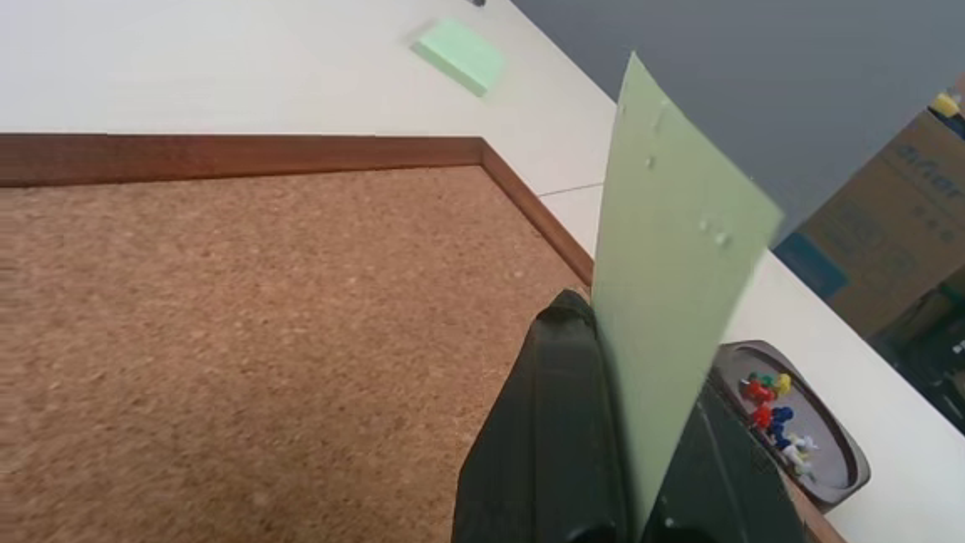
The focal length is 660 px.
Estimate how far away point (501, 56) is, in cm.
50.1
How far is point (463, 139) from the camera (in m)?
0.321
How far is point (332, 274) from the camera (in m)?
0.203
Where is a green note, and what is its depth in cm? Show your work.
Pixel: (687, 227)
Edges: (638, 526), (703, 135)
Apparent size = sqrt((703 - 638)^2 + (526 - 135)^2) = 396 px
Physical size: about 3.9 cm
Depth = focal length * physical size / apparent size = 660 * 3.9 / 396 = 6.5 cm
